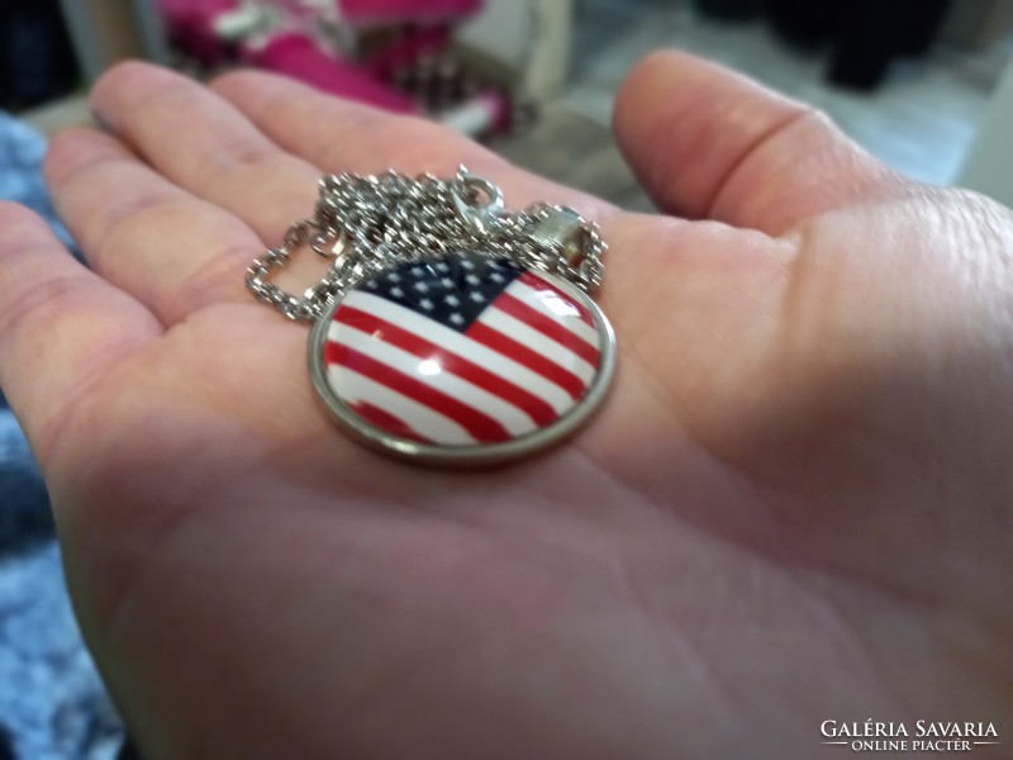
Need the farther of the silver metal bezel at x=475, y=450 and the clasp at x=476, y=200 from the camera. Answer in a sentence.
Looking at the silver metal bezel at x=475, y=450 and the clasp at x=476, y=200, the one further back is the clasp.
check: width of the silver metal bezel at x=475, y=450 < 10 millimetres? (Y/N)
N
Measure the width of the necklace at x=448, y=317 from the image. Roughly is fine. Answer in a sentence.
The real width of the necklace at x=448, y=317 is roughly 28 millimetres.
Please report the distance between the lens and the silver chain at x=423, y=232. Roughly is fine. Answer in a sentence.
The silver chain at x=423, y=232 lies at roughly 151 millimetres from the camera.
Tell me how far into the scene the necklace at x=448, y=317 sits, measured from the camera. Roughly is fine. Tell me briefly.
The necklace at x=448, y=317 sits 133 millimetres from the camera.
